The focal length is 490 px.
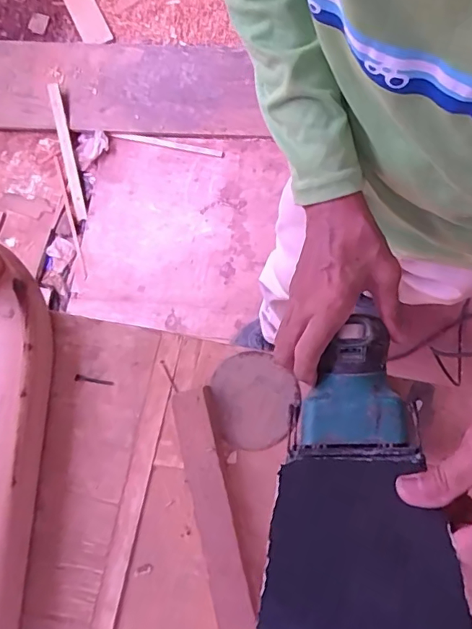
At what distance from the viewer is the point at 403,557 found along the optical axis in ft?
1.006

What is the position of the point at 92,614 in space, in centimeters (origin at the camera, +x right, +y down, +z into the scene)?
(-12.3, 26.4, 50.3)

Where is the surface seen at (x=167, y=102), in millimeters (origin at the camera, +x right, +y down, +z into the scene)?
(-206, -668, 1492)

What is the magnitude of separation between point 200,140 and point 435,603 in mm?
1400

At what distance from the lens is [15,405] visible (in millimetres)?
491

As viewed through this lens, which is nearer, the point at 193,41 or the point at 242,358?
the point at 242,358

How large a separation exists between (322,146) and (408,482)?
25.8 cm

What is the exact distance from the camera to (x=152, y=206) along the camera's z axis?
150.7 cm

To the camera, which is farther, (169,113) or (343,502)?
(169,113)

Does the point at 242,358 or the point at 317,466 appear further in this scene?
the point at 242,358

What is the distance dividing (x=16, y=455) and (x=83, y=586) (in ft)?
0.446

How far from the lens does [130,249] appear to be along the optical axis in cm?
151.0

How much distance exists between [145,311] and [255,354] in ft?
3.353

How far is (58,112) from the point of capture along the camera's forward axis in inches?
60.08

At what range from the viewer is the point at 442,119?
0.304 m

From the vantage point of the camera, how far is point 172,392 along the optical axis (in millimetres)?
508

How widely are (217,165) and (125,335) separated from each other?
106.1cm

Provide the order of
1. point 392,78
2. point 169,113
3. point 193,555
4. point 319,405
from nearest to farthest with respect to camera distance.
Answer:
point 392,78
point 319,405
point 193,555
point 169,113

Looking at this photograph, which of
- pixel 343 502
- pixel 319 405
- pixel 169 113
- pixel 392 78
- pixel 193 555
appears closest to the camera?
pixel 392 78

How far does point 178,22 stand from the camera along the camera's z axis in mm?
1508

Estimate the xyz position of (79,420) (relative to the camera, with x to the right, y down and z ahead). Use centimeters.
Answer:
(-14.8, 9.7, 52.1)

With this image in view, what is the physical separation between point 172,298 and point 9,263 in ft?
3.175

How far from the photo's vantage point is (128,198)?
4.999ft
